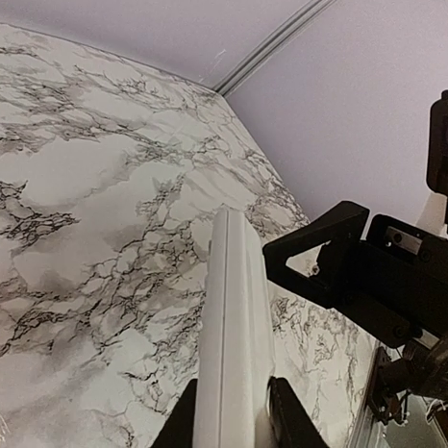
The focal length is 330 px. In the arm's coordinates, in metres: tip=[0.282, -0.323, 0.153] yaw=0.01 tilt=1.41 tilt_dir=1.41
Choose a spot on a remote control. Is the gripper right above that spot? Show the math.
Remote control: at (235, 323)
Going straight down, the gripper lands at: (75, 438)
Error right in the picture ≈ -0.018 m (as if seen from straight overhead; perspective puts the point's pixel right of the landing spot)
Error up in the picture ≈ 0.011 m
Picture right, in the arm's axes = (cos(yaw), sin(yaw)) = (cos(0.01), sin(0.01)) = (1.000, 0.010)
Picture up, in the arm's axes = (-sin(yaw), cos(yaw)) = (-0.010, 1.000)
Move = error right × picture right + error up × picture up = -0.018 × (1.000, 0.010) + 0.011 × (-0.010, 1.000) = (-0.018, 0.011) m
Target = tip + move = (0.282, -0.323) + (-0.018, 0.011) = (0.264, -0.312) m
Length of the move = √((-0.018)² + 0.011²) = 0.021 m
Lined up (within 0.02 m)? 0.021 ≥ 0.02, so no
